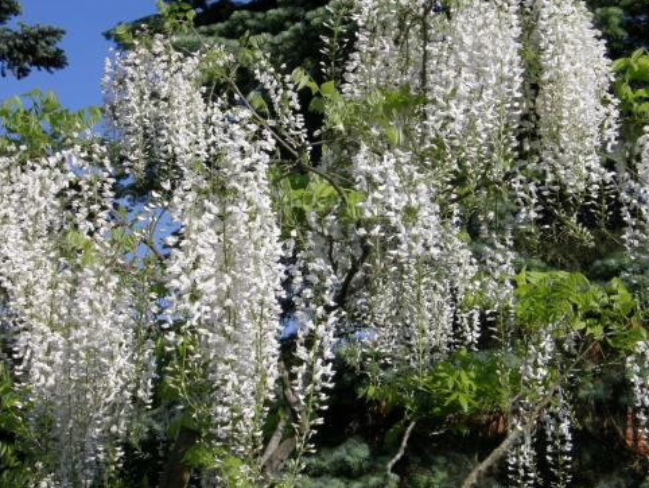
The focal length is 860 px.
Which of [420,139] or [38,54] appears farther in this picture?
[38,54]

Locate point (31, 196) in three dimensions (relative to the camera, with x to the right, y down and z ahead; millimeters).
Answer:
(-1711, -279, 4968)

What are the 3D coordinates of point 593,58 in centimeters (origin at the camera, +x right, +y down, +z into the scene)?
(149, -103, 484)

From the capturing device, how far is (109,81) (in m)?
5.43

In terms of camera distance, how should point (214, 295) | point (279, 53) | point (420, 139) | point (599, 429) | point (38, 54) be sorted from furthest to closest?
point (38, 54) → point (279, 53) → point (599, 429) → point (420, 139) → point (214, 295)

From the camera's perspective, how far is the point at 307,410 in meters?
3.54

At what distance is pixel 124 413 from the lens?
15.7 feet

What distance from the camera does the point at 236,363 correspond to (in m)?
3.71

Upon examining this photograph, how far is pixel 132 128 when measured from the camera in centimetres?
531

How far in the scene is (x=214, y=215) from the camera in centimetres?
386

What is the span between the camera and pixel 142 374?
15.9 feet

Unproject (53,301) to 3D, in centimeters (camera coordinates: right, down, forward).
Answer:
(-150, 32, 471)

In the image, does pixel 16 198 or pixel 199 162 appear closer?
pixel 199 162

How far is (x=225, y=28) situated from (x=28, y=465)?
5040 mm

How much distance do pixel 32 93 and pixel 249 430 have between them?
2.32 m

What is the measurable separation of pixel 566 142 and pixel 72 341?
2888mm

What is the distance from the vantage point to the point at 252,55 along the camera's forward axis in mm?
4413

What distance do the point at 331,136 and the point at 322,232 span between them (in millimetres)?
725

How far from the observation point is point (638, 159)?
5.08 m

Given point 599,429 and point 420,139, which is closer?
point 420,139

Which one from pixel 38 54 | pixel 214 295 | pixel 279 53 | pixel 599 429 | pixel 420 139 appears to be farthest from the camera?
pixel 38 54

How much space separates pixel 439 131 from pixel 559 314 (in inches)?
47.3

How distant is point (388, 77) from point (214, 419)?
2.19 m
